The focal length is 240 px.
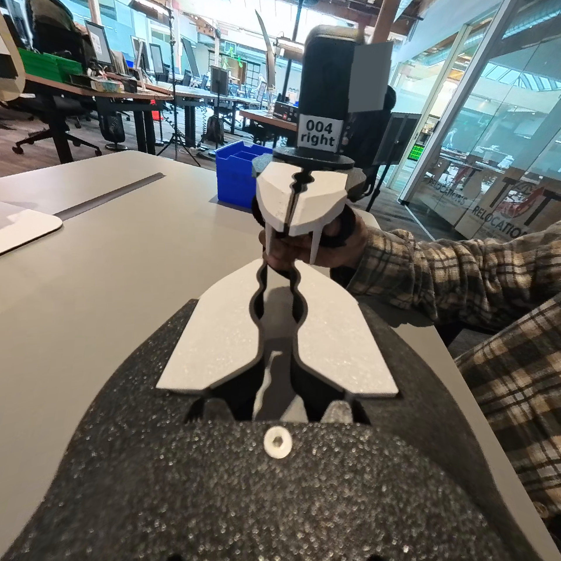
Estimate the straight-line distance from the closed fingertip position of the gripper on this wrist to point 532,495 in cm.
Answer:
34.7

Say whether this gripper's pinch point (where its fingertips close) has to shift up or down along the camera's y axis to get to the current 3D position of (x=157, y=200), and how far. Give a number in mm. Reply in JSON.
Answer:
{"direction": "up", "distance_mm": 152}

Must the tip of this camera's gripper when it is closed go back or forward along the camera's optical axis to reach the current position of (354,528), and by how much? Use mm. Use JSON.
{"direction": "back", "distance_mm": 105}

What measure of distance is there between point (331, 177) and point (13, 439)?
27.9cm

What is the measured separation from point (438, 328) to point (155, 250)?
22.04 inches

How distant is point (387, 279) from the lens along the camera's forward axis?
30.4 cm

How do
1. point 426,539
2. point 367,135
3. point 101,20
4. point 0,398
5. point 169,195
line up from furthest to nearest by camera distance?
point 101,20
point 367,135
point 169,195
point 0,398
point 426,539

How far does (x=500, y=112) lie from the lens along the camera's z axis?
2612 mm

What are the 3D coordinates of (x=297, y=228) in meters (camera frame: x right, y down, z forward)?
(0.009, -0.027, 0.123)

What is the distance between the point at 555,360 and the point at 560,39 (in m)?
3.744

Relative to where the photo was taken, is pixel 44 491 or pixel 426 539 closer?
pixel 426 539

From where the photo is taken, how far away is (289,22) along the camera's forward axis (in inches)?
189.78

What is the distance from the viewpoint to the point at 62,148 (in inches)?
76.58

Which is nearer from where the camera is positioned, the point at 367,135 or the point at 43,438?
the point at 43,438

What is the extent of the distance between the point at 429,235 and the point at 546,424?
3.303m

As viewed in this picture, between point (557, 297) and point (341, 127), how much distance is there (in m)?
0.305

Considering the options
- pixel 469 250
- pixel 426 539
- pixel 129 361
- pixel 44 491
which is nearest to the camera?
pixel 426 539

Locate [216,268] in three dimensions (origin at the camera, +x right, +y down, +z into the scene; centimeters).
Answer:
(-9.4, -1.8, 34.8)

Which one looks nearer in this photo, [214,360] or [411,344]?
[214,360]

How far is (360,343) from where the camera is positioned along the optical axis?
3.04 inches

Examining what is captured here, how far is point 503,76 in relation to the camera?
8.709 ft

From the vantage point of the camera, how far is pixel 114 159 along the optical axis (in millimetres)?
610

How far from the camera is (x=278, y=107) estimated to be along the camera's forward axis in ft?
5.524

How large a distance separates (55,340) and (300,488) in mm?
269

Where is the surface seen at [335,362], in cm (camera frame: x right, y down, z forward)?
(1.6, 2.5, 7.1)

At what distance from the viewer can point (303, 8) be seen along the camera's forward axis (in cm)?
486.5

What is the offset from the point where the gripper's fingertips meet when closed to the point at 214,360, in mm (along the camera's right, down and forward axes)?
(-19, 34, -73)
